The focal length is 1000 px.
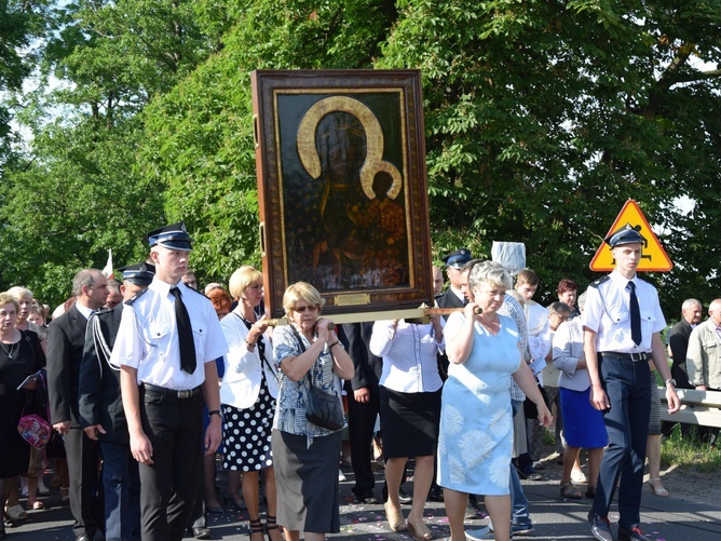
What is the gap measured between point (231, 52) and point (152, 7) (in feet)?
44.9

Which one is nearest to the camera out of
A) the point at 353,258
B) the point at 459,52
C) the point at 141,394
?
the point at 141,394

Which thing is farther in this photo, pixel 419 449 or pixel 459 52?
pixel 459 52

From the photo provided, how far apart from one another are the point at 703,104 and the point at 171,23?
19.6 m

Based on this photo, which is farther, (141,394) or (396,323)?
(396,323)

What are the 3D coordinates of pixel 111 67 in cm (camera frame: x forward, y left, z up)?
(3508, 876, 715)

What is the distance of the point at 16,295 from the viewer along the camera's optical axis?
910cm

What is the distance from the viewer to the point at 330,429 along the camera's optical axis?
246 inches

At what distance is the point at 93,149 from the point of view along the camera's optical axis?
1440 inches

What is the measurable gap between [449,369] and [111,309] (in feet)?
8.53

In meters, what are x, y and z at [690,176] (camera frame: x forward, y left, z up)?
(20.55, -6.74, 1.92)

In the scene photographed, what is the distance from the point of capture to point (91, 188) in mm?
33545

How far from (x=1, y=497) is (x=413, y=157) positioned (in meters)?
4.59

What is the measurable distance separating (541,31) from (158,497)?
47.9ft

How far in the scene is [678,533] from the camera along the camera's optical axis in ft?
26.1

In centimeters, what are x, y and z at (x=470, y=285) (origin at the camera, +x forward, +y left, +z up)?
(653, -71, -10)

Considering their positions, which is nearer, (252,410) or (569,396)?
(252,410)

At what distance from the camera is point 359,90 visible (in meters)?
6.92

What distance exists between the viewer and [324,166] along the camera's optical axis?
685 cm

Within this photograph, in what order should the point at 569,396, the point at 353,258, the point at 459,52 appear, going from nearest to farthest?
the point at 353,258 < the point at 569,396 < the point at 459,52

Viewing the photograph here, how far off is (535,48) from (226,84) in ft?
25.3

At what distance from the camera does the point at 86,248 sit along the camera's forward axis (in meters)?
36.3

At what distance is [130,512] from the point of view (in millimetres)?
7107
